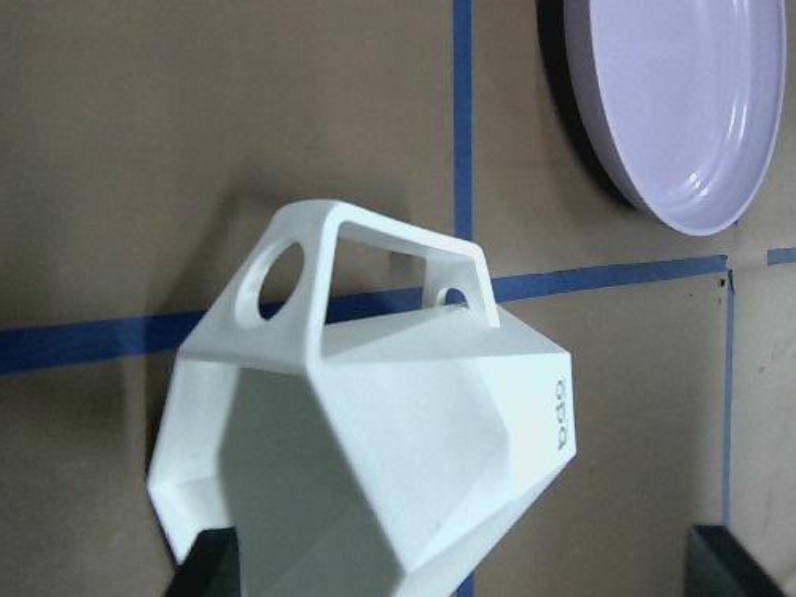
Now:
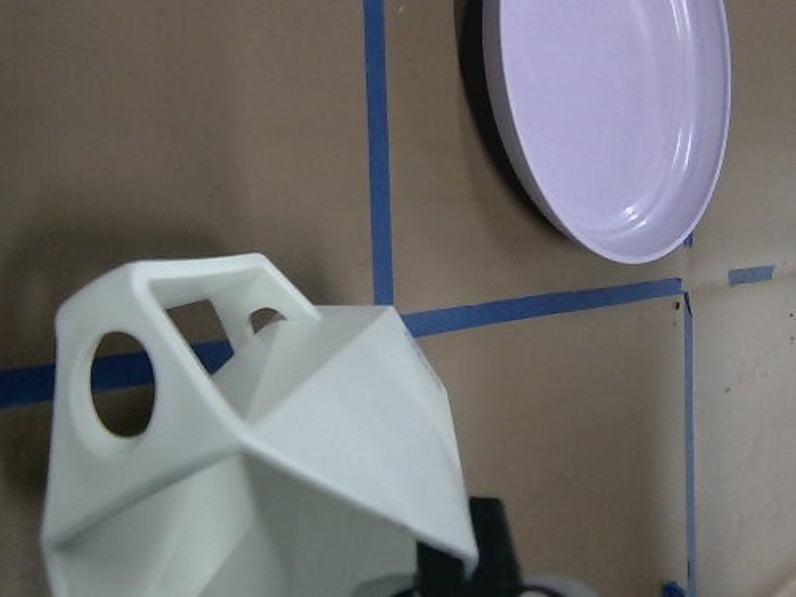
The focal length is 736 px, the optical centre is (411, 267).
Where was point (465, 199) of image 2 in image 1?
[539, 165]
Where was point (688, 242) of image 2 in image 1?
[739, 218]
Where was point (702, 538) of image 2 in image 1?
[736, 516]
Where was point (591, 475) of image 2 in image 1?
[641, 449]
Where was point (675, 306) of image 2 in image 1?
[720, 283]
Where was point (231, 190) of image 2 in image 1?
[328, 142]
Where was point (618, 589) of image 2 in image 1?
[661, 564]
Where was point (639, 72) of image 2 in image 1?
[697, 44]
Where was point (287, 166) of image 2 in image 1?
[380, 120]
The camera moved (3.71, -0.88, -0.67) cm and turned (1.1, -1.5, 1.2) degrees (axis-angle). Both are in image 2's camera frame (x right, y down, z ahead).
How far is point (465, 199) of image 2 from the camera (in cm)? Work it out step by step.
In image 1: (539, 165)
Lens distortion: small
Corrected for the turn = (539, 165) rotated by (-1.1, 1.5, -1.2) degrees = (557, 176)
Disparity in x = 557 - 465 = 92 px
Pixels from centre = 557 - 411 = 146 px
Depth = (focal length · move right - pixels from centre · move ahead) / disparity = (736 · 3.71 - 146 · (-0.67)) / 92 = (2730.56 - (-97.82)) / 92 = 2828.38 / 92 = 30.7 cm
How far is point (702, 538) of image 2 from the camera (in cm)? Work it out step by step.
In image 1: (736, 516)
Lens distortion: small
Corrected for the turn = (736, 516) rotated by (-1.1, 1.5, -1.2) degrees = (767, 528)
Disparity in x = 767 - 702 = 65 px
Pixels from centre = 767 - 411 = 356 px
Depth = (focal length · move right - pixels from centre · move ahead) / disparity = (736 · 3.71 - 356 · (-0.67)) / 65 = (2730.56 - (-238.52)) / 65 = 2969.08 / 65 = 45.7 cm
